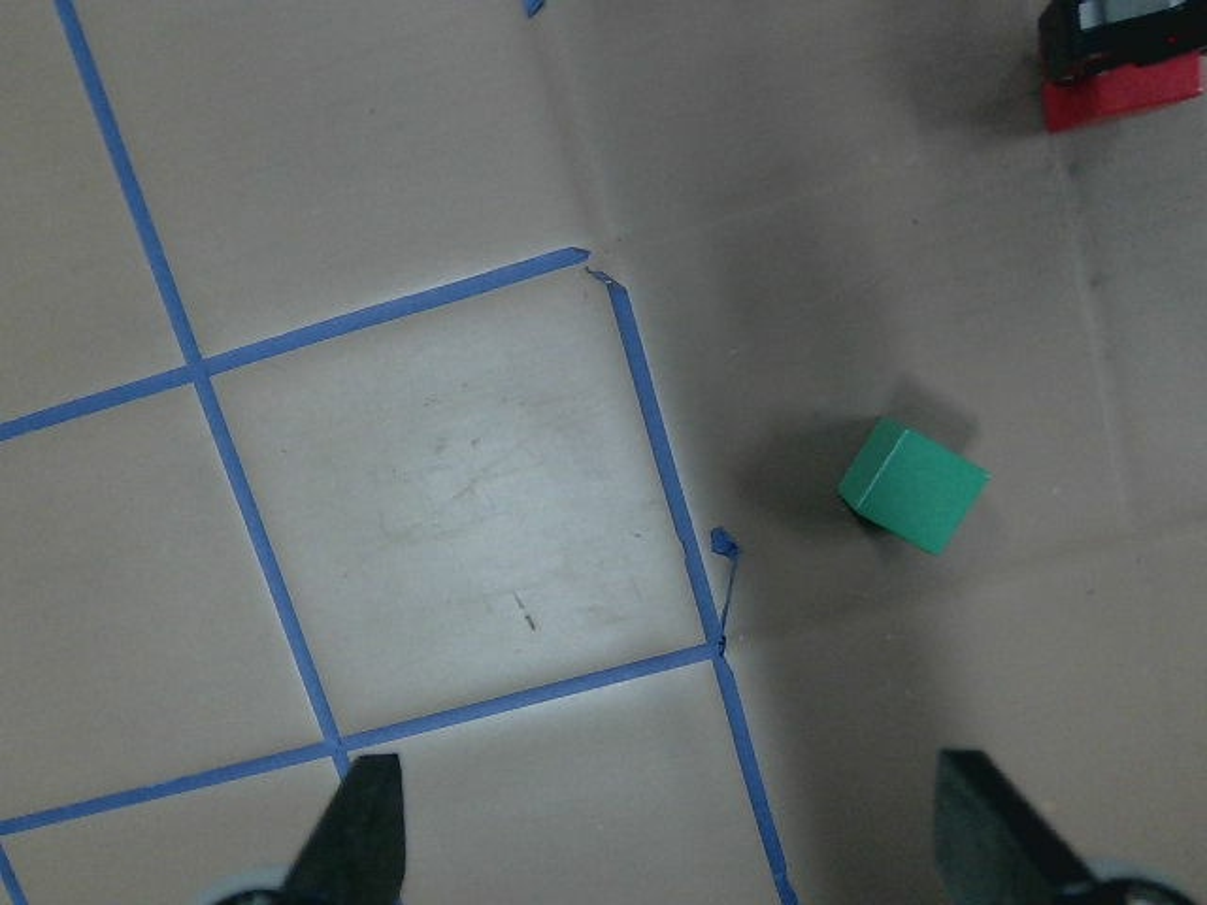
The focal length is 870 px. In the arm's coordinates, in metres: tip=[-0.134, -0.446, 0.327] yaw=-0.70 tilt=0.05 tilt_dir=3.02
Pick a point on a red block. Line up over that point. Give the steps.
Red block: pixel (1128, 89)
Spot straight below the gripper: (660, 474)
Gap right in the image ≈ 0.215 m
Gap up in the image ≈ 0.184 m
Image right, in the arm's axes = (cos(yaw), sin(yaw)) = (cos(-0.70), sin(-0.70)) = (0.765, -0.644)
Image up, in the arm's axes = (-sin(yaw), cos(yaw)) = (0.644, 0.765)
Move = gap right × image right + gap up × image up = 0.215 × (0.765, -0.644) + 0.184 × (0.644, 0.765) = (0.283, 0.002) m
New position = tip + move = (-0.134, -0.446) + (0.283, 0.002) = (0.149, -0.444) m
Distance to move = √(0.283² + 0.002²) = 0.283 m
Already lined up (within 0.02 m)? 0.283 ≥ 0.02, so no
